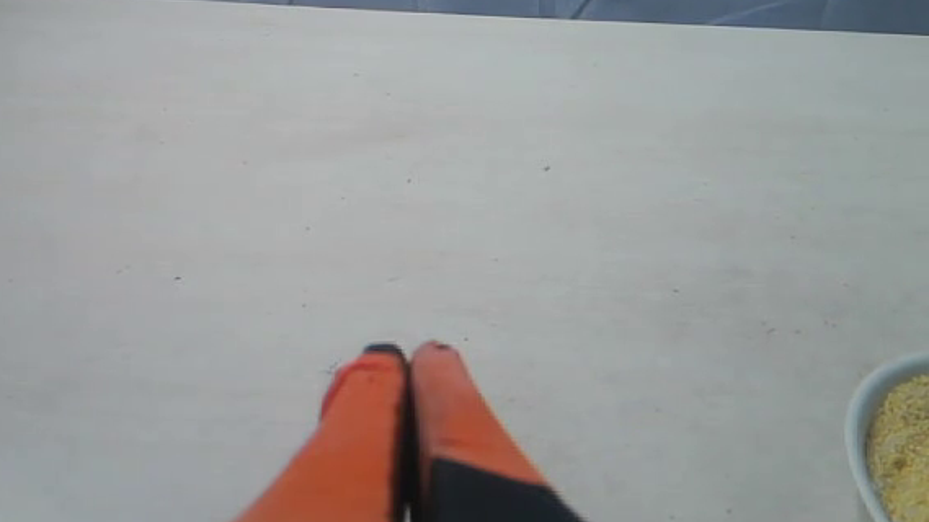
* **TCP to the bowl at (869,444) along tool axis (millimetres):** 141
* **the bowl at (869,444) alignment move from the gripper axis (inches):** right 6.5 / down 4.6
